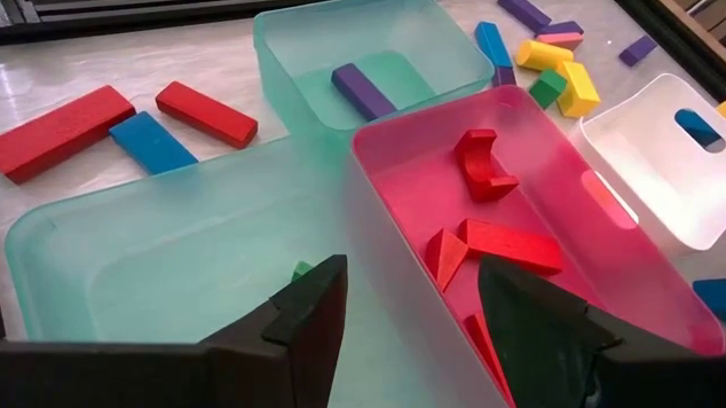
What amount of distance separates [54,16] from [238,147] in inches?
7.34

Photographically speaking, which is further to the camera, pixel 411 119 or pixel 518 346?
pixel 411 119

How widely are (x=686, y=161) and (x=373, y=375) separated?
1.371ft

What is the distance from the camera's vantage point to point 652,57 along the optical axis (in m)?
0.56

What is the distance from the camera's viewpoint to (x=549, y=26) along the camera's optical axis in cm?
50.0

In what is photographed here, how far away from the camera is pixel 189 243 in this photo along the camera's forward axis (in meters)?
0.26

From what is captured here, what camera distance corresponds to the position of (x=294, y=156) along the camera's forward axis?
0.28m

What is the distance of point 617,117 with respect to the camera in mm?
415

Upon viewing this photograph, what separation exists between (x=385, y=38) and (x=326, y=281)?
0.37m

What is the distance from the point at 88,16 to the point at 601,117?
0.48 m

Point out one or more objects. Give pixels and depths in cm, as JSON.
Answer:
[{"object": "green tray", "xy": [134, 237], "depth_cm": 24.9}]

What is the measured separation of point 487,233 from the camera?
311 mm

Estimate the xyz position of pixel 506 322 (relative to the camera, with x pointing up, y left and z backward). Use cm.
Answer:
(-2.7, -3.3, -8.4)

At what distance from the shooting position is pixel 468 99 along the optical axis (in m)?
0.31

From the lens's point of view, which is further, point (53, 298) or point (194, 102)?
point (194, 102)

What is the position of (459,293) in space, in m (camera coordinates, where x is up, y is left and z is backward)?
(-0.073, -0.078, -0.297)

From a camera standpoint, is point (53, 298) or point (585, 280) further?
point (585, 280)

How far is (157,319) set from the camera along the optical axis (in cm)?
23.6
